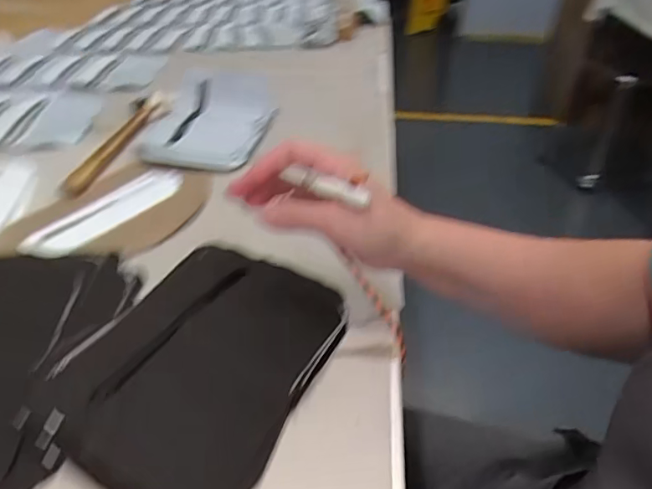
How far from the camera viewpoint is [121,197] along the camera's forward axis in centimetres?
59.3

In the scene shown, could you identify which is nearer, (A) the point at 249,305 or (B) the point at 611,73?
(A) the point at 249,305

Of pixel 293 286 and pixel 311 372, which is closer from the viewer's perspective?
pixel 311 372

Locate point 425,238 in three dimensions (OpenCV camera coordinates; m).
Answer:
(0.071, -0.004, 0.366)

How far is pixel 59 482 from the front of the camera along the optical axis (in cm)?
29.5

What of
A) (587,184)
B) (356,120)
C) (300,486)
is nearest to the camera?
(300,486)

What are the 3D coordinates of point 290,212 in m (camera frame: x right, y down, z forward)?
(-0.026, -0.024, 0.371)

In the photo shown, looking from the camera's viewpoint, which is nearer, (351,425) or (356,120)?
(351,425)

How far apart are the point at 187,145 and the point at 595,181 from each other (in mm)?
2081

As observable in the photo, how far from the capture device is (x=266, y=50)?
115.4 cm

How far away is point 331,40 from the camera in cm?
117.0

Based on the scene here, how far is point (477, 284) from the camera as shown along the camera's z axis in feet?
1.251

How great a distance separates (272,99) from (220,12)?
0.682m

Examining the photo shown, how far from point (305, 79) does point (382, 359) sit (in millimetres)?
745

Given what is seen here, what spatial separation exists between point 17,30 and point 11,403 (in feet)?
6.334

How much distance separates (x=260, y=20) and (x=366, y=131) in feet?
1.418

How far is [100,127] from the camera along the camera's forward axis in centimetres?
75.6

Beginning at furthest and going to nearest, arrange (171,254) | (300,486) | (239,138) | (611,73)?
(611,73) > (239,138) > (171,254) > (300,486)

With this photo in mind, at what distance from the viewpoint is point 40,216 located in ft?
1.751

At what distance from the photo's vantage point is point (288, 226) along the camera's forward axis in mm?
374

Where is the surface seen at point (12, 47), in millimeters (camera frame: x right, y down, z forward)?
(-753, -474, 1210)

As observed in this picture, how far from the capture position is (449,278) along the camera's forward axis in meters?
0.386

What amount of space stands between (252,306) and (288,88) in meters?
0.683
